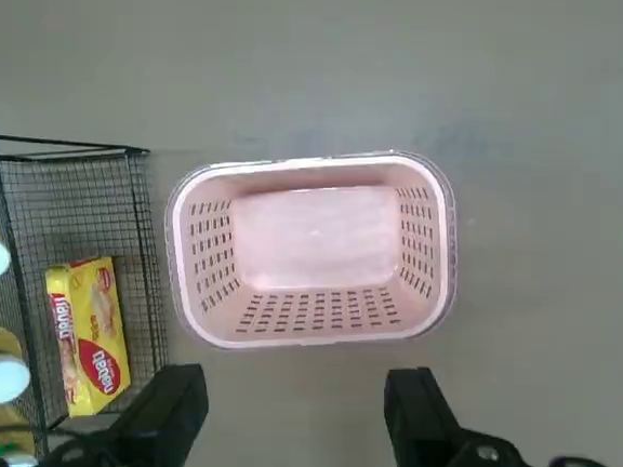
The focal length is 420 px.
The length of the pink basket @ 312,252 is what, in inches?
~11.7 inches
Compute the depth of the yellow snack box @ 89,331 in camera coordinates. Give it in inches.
~21.8 inches
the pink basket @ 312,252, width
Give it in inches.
~7.7 inches
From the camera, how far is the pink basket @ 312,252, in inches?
~23.7 inches
